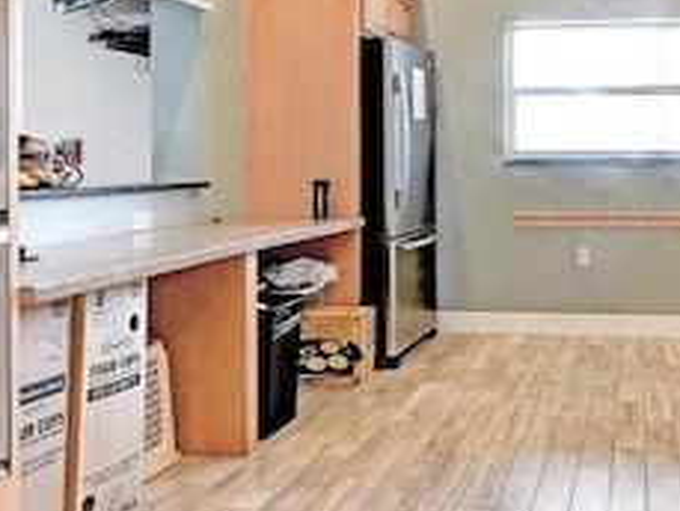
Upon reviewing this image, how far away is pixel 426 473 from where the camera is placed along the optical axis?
3.12m

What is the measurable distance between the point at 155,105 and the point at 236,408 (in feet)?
4.68

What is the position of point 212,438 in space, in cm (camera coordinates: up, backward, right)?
(-67, -352, -43)

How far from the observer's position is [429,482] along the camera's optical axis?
3034 mm

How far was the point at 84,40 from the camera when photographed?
3.59 meters

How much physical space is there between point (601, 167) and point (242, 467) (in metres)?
2.91

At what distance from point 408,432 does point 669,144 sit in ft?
8.58

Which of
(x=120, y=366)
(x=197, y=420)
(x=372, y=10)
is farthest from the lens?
(x=372, y=10)

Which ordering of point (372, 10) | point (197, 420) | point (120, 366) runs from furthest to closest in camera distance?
1. point (372, 10)
2. point (197, 420)
3. point (120, 366)

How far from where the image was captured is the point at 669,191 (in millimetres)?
4992

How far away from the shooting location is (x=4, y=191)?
228 cm

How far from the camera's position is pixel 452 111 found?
5.40m

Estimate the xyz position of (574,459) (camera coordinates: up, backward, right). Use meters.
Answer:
(-0.75, -3.13, 0.86)

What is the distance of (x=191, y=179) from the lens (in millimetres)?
4235

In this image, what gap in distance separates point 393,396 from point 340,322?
0.50 m

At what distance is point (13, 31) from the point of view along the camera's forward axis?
2.27m

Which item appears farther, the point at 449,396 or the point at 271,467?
the point at 449,396

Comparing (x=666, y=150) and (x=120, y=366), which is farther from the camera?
(x=666, y=150)

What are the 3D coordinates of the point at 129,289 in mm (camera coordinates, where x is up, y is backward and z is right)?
(-89, -2865, -596)

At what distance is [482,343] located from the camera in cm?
517

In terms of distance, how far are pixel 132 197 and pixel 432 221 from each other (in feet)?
6.69

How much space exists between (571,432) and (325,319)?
1478 millimetres
